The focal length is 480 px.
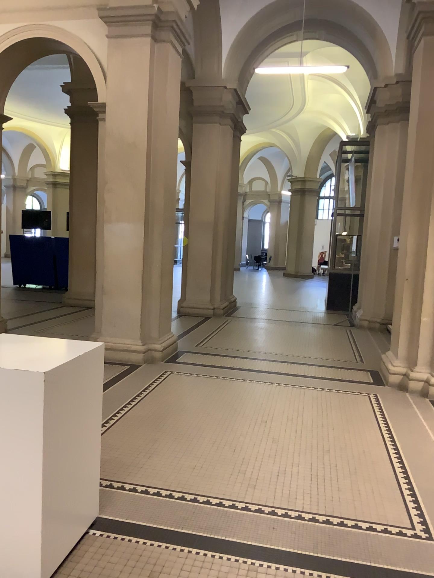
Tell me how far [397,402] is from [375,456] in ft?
4.47

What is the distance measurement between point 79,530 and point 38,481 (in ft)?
1.99

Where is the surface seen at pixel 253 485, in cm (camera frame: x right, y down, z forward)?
(24, 130, 309)

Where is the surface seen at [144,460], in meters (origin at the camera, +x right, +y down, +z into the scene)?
(-0.50, 1.24, 3.35)

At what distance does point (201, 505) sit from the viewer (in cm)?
283

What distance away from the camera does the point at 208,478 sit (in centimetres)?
315

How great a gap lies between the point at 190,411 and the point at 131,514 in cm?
167

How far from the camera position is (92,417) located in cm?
250

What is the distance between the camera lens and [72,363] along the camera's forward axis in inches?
89.3

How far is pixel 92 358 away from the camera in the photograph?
249 cm

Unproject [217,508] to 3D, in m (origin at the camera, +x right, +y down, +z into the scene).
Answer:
(0.01, 1.32, 2.82)

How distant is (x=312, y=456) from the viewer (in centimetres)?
356

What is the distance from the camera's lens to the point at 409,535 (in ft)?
8.69

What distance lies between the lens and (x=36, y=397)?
2010 millimetres

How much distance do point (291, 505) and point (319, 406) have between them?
1833 mm

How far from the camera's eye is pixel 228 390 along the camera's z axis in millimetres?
4965
